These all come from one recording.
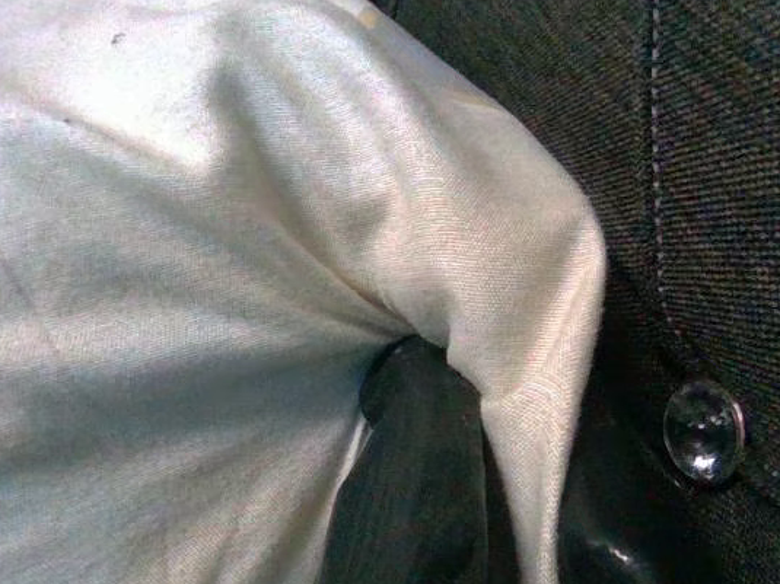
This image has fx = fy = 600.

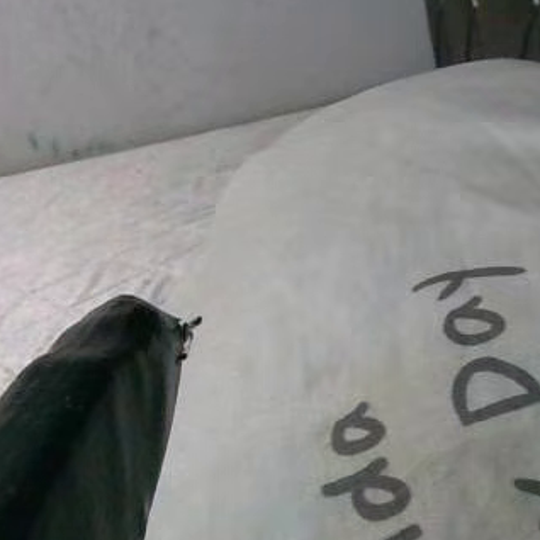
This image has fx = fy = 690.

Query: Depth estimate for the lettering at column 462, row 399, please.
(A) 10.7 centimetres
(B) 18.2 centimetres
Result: B
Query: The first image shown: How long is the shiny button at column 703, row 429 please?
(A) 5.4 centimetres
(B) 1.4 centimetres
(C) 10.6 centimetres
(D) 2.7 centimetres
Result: B
